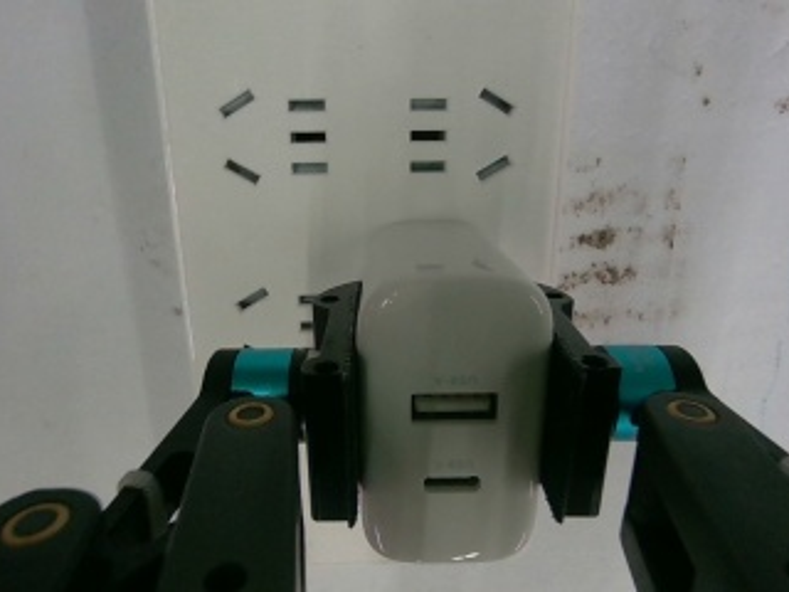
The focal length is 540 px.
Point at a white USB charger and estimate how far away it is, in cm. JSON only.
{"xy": [452, 432], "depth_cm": 8.4}
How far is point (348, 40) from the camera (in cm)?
10.8
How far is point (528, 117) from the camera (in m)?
0.115
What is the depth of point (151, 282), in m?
0.152
